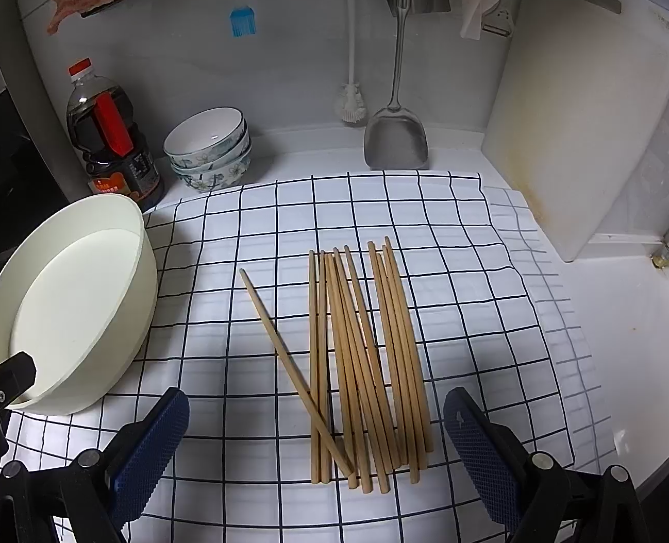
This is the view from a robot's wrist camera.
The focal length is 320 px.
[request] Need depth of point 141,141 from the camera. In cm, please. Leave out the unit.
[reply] 36.8
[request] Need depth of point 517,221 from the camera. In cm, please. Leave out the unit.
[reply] 39.3
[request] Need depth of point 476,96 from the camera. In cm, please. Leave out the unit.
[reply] 44.3
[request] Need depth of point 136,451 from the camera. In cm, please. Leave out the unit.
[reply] 6.3
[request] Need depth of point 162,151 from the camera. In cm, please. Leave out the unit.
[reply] 44.6
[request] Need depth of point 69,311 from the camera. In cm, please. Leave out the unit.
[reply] 28.3
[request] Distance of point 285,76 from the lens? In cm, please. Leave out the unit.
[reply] 39.9
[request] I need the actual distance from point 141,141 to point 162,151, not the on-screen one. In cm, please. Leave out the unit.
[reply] 7.9
